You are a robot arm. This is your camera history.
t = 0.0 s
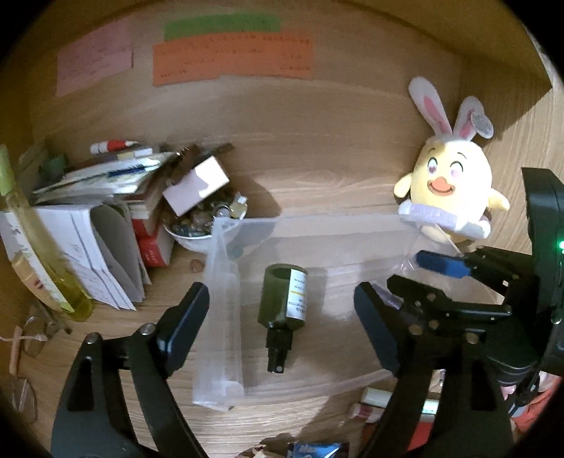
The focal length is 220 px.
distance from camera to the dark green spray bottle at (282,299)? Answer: about 6.5 inches
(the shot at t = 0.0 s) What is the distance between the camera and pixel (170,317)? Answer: about 3.0 inches
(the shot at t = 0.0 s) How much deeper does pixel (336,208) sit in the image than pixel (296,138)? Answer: about 3.4 inches
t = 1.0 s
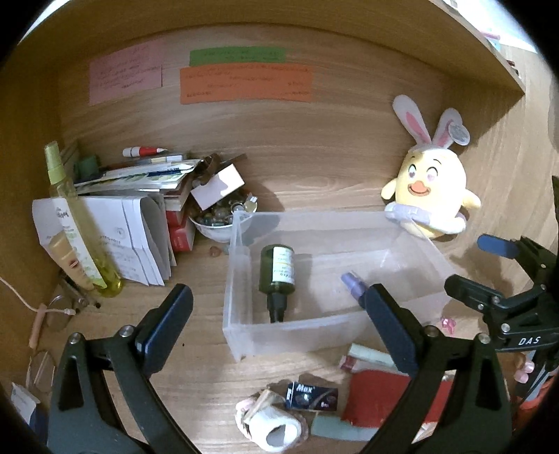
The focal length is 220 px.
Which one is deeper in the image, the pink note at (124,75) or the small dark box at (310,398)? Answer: the pink note
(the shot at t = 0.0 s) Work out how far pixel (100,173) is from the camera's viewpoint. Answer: about 6.0 inches
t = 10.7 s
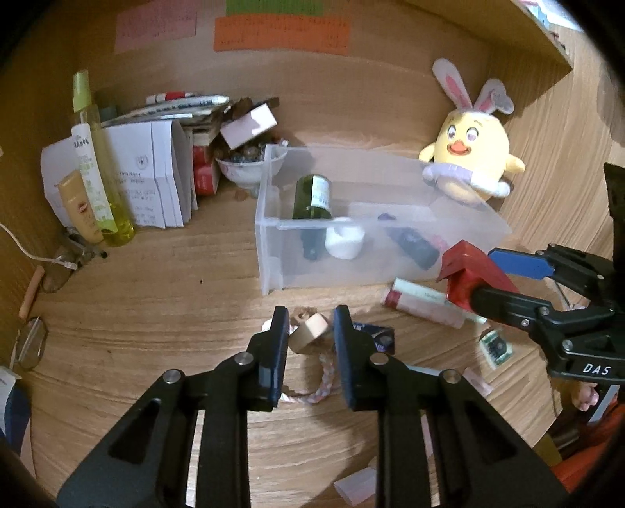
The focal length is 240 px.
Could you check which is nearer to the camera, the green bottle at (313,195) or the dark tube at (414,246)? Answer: the dark tube
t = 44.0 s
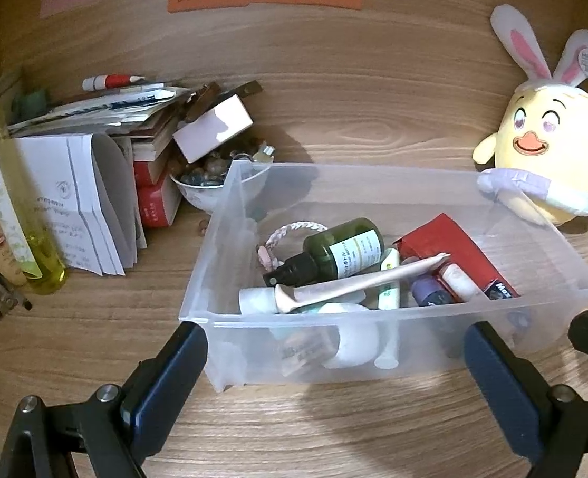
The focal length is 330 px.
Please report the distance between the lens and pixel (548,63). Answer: about 11.5 inches
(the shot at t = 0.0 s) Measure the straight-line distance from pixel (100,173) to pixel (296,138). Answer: about 9.8 inches
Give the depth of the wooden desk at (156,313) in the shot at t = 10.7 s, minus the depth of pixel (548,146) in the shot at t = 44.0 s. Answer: -3.1 inches
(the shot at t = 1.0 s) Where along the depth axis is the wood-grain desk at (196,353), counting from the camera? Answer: about 7.3 inches
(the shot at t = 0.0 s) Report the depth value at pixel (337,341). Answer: about 7.2 inches
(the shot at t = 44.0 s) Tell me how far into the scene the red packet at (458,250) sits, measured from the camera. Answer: about 9.6 inches
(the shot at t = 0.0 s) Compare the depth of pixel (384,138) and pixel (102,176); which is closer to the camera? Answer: pixel (102,176)
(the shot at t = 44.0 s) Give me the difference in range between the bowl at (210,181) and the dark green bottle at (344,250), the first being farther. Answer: about 2.4 inches
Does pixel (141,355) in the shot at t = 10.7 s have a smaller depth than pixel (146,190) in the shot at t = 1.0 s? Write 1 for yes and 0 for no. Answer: 1
